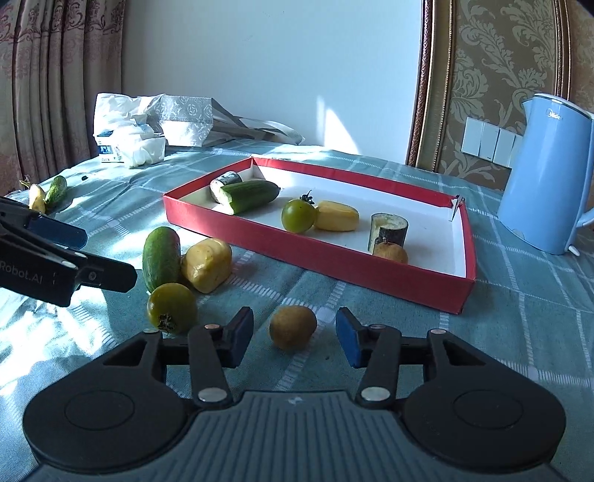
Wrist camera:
Estimate the green tomato at (297, 216)'s real width, not how big it looks in the image. Answer: 1.4 inches
is the brown fruit at (293, 325) thinner than 0.61 inches across
Return a boolean. Answer: false
Estimate depth: the red cardboard tray. Answer: 7.2 inches
How far is the green tomato at (297, 216) from me, looking through this camera? Answer: 10.4 inches
Let me know the depth of the brown fruit at (293, 325). Answer: 6.3 inches
